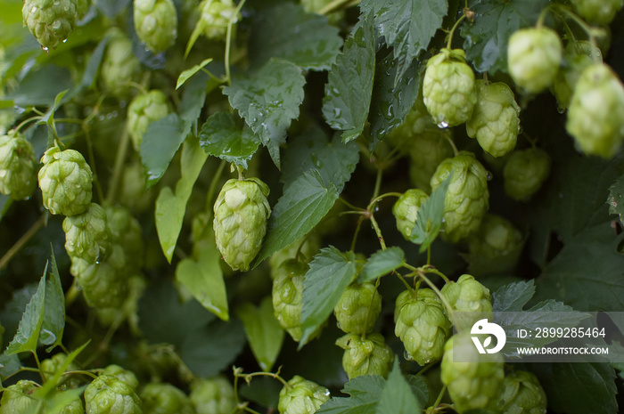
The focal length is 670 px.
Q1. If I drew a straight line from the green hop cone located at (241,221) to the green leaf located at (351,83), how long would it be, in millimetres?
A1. 83

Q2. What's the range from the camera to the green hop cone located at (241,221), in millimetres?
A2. 281

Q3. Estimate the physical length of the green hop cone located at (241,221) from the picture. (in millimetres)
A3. 38

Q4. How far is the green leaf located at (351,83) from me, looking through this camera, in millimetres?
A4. 307

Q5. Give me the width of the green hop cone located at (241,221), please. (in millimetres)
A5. 22

